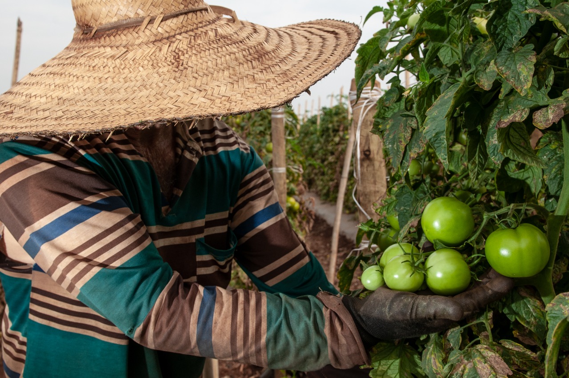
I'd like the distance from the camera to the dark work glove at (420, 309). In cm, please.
79.1
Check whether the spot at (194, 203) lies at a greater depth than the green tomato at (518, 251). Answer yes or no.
yes
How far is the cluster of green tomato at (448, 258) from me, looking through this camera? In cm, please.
76.9
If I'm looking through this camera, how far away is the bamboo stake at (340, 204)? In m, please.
1.696
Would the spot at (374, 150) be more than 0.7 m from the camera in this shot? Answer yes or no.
yes
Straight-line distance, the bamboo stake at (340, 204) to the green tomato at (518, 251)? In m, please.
0.985
